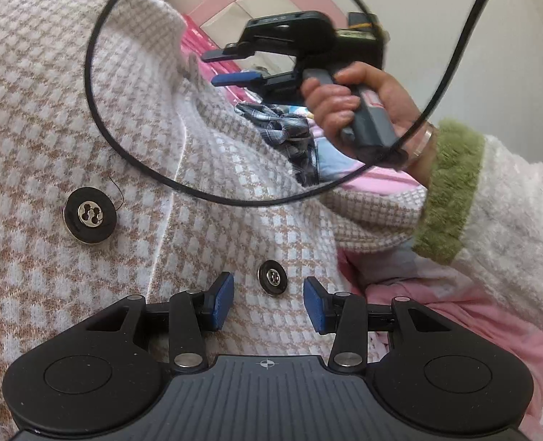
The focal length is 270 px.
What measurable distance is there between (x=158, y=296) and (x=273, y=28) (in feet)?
0.758

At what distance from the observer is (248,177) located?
212mm

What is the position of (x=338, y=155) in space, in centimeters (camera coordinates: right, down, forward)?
(13.4, -13.0, 52.0)

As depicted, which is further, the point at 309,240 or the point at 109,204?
the point at 309,240

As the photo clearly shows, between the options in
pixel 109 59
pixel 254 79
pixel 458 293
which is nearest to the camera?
pixel 109 59

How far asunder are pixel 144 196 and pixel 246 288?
0.079 m

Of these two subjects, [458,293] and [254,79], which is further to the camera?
[458,293]

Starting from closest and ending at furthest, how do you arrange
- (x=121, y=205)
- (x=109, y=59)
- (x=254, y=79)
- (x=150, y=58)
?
(x=121, y=205) < (x=109, y=59) < (x=150, y=58) < (x=254, y=79)

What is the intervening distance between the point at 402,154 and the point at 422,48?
1308 millimetres

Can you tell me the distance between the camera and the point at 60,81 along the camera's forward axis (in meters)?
0.096

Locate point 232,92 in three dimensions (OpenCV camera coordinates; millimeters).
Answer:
(-100, -324, 624)

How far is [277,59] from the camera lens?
3.144ft

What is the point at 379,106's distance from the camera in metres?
0.204

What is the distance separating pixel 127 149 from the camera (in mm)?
121

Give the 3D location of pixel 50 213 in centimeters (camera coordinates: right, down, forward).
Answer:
(-8.6, -0.2, 7.9)

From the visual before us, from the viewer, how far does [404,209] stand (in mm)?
350

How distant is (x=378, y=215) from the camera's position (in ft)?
1.212

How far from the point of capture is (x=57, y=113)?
3.61 inches

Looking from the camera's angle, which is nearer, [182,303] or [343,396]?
[343,396]

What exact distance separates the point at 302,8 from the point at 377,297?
1.129 metres

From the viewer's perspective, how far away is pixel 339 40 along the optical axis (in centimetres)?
20.4

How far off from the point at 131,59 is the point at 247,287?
186 millimetres

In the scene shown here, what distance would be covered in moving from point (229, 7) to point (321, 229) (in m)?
1.053
